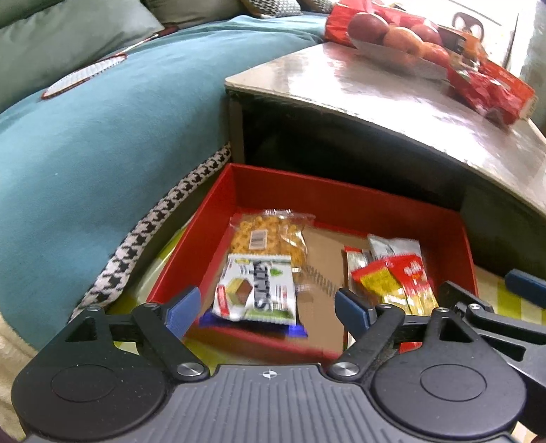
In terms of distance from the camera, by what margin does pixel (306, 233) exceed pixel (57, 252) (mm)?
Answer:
161
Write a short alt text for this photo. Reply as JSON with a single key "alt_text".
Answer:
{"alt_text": "A red box holding several packaged items sits between a blue-covered bed or couch and a shiny-topped table, with black gripper parts in the foreground."}
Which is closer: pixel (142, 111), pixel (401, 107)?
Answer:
pixel (142, 111)
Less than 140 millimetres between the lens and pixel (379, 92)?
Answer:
nope
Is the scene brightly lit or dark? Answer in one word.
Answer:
Bright
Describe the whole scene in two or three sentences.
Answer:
A red open box with packaged items inside sits in the middle, seen from above, with black gripper parts along the bottom and right edges. To the left is a piece of furniture covered in blue fabric with a black-and-white patterned trim. At the upper right is a dark table with a shiny top, holding a bowl of round reddish fruit and some red packaging.
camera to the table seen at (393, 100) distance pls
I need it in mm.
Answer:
272
